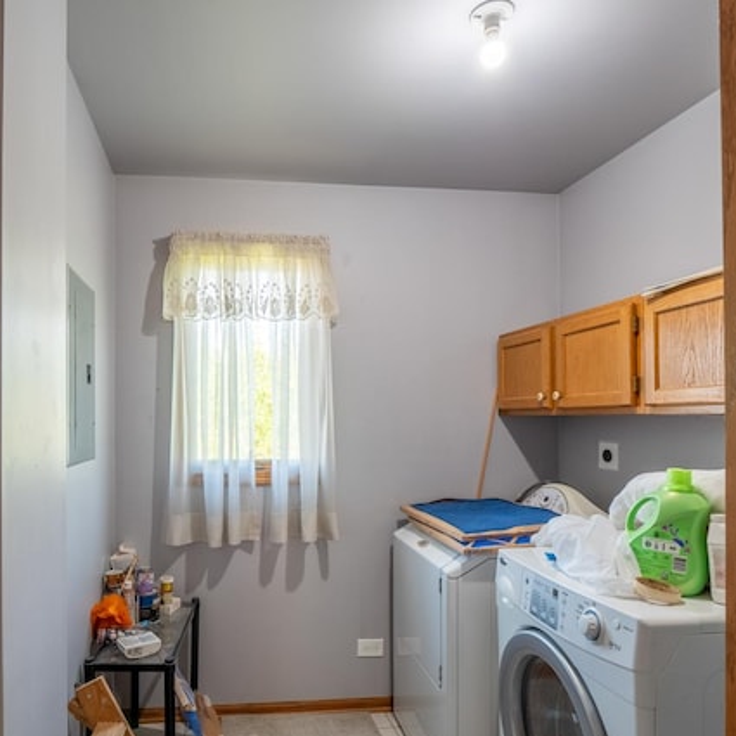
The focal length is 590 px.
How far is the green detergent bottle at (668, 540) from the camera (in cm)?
150.7
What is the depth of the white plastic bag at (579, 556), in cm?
170.8
